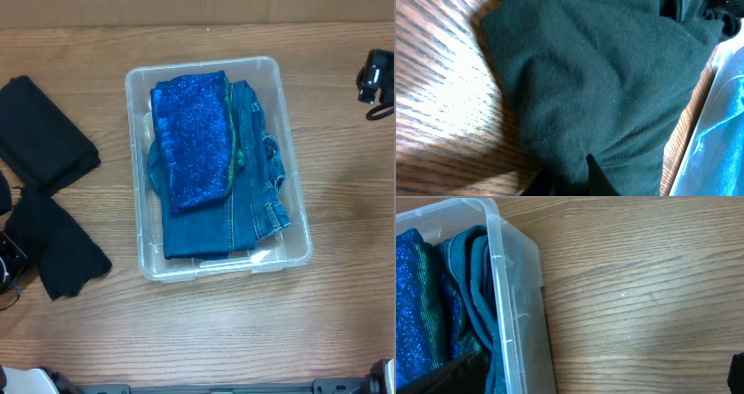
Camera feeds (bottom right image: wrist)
* **left or right from the gripper to the container at pixel column 498, row 243:** left
* **forward gripper travel left to the container at pixel column 498, row 243:** 7 inches
